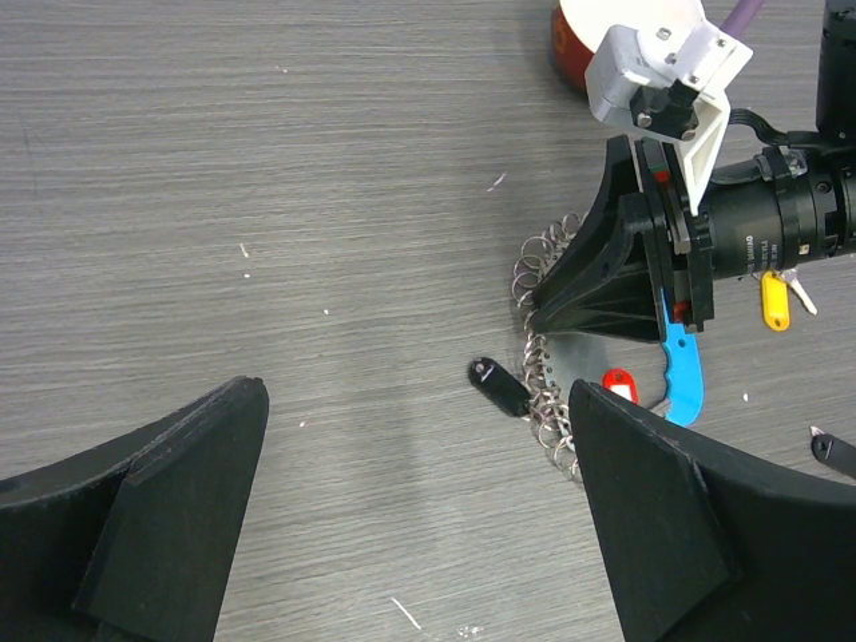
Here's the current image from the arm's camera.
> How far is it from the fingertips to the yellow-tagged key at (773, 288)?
about 376 mm
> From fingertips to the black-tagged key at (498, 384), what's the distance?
about 199 mm
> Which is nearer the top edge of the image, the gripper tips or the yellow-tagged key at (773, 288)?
the yellow-tagged key at (773, 288)
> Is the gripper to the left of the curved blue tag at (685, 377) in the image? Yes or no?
yes
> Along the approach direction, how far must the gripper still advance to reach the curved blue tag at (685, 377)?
about 123 mm
